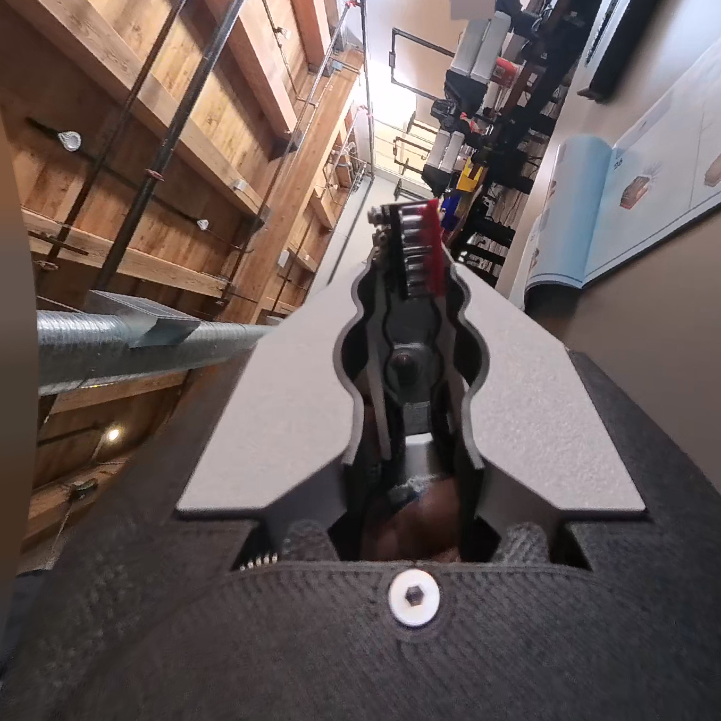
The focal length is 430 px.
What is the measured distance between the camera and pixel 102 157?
2.743 metres

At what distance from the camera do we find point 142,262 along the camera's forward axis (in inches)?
158.25

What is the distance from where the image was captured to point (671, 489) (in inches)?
2.56

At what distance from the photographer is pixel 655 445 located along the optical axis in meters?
0.071

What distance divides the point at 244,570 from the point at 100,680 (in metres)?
0.015

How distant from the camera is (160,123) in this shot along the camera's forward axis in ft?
11.139

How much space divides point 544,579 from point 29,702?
57 mm

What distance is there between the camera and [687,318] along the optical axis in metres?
0.163

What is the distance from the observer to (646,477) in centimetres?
6.7

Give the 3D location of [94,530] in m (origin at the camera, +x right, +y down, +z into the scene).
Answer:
(-0.036, 0.023, 0.070)

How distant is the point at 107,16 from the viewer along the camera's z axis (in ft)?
9.381

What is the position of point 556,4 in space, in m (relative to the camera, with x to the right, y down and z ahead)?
(0.493, -0.897, 0.905)

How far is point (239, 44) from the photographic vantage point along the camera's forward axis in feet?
13.178

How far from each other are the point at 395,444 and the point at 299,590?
4.97 inches

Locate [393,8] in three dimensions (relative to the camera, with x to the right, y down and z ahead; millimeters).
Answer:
(392, -4059, 4390)

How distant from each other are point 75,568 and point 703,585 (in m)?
0.082
